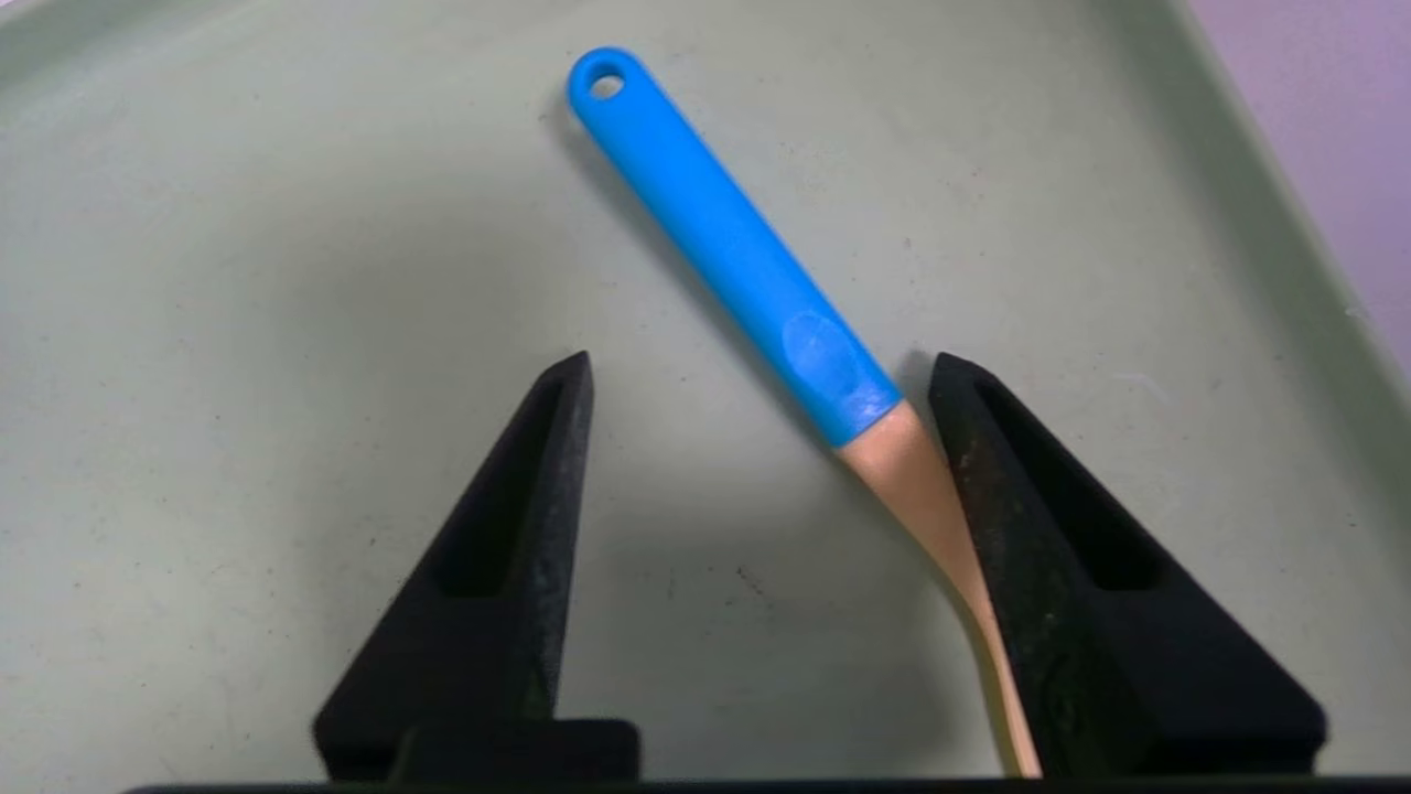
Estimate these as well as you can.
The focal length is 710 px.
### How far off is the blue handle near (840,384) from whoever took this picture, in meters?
Around 0.117 meters.

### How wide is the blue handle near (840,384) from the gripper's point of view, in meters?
Around 0.014 meters.

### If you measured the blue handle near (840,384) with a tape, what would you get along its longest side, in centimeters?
Around 8.1 centimeters.

